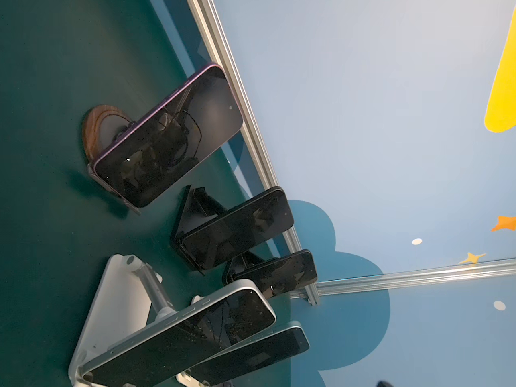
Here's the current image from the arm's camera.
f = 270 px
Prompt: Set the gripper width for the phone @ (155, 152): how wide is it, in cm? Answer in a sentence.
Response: The physical width of the phone @ (155, 152) comes out to 6.4 cm.

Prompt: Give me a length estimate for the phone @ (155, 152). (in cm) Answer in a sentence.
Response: Measured end to end, the phone @ (155, 152) is approximately 14.3 cm.

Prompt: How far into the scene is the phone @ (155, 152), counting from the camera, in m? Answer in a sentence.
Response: From the lens, the phone @ (155, 152) is about 0.249 m away.

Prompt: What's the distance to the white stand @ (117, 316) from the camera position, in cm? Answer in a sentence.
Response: The estimated depth of the white stand @ (117, 316) from the camera is 24.5 cm.

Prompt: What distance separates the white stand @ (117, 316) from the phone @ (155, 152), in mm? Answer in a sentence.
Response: Going straight from the white stand @ (117, 316) to the phone @ (155, 152) covers 144 mm.

